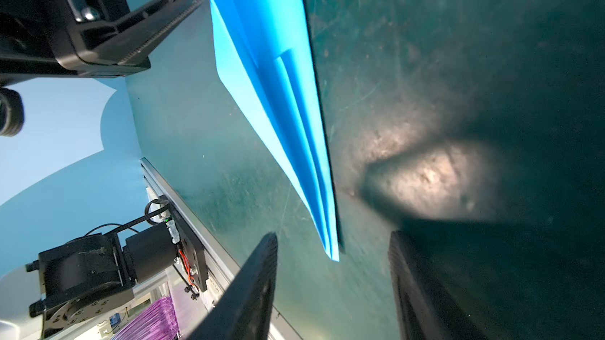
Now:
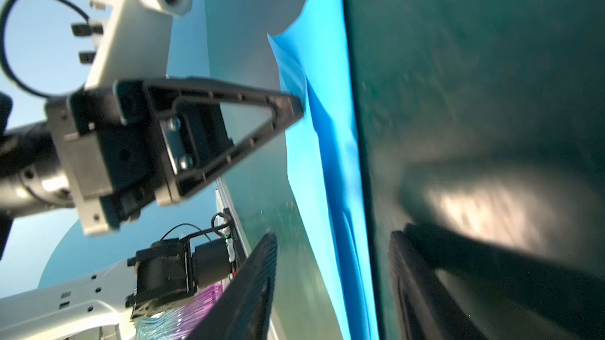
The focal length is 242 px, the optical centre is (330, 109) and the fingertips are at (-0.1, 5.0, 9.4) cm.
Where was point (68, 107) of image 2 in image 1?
out of view
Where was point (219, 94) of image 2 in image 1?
out of view
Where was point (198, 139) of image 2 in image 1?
out of view
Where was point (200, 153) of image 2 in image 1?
[109, 11]
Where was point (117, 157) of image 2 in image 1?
out of view
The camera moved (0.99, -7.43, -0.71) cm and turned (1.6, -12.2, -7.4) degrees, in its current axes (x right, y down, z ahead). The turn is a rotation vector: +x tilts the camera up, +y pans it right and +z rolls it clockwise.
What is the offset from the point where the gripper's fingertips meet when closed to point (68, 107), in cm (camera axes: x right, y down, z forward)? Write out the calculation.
Same point in image 1: out of view, so can't triangulate
Depth by eye ≈ 10.6 cm
Right of the camera = (x - centre x) × depth / focal length = (68 - 330) × 10.6 / 242 = -11.5 cm
Down from the camera = (y - centre y) × depth / focal length = (107 - 109) × 10.6 / 242 = -0.1 cm
Offset = (right, down, depth) - fingertips = (-11.5, -0.1, 10.6) - (-0.1, 5.0, 9.4) = (-11.4, -5.1, 1.2) cm
Would closing now pinch that exact spot? no
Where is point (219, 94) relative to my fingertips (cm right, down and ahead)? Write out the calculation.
Same point in image 1: out of view, so can't triangulate
Depth by eye ≈ 14.2 cm
Right of the camera = (x - centre x) × depth / focal length = (219 - 330) × 14.2 / 242 = -6.5 cm
Down from the camera = (y - centre y) × depth / focal length = (94 - 109) × 14.2 / 242 = -0.9 cm
Offset = (right, down, depth) - fingertips = (-6.5, -0.9, 14.2) - (-0.1, 5.0, 9.4) = (-6.4, -5.9, 4.8) cm
Would closing now pinch that exact spot? no
